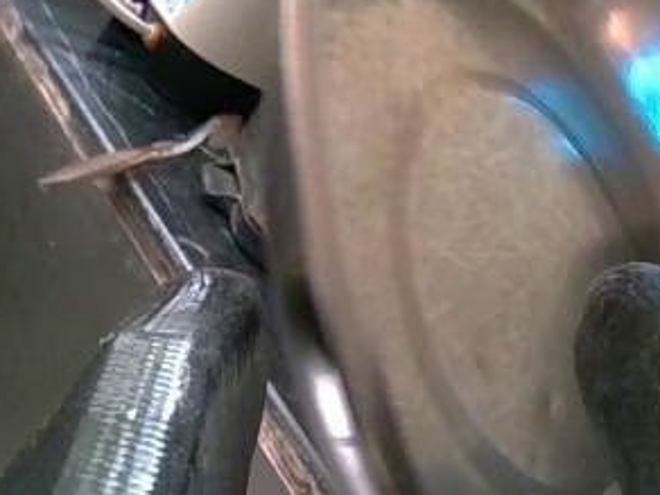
distance the spot at pixel (229, 100) and the spot at pixel (184, 464)
(in cm) Leave out the unit. 40.3
distance the spot at pixel (152, 475) and the spot at pixel (163, 315)
(in cm) Leave out the unit. 2.1
distance the spot at pixel (475, 89) and the spot at pixel (202, 482)
(in cm) Leave out the unit. 14.1
camera to the spot at pixel (163, 315) distance pls
(in cm) Leave out the unit. 8.1
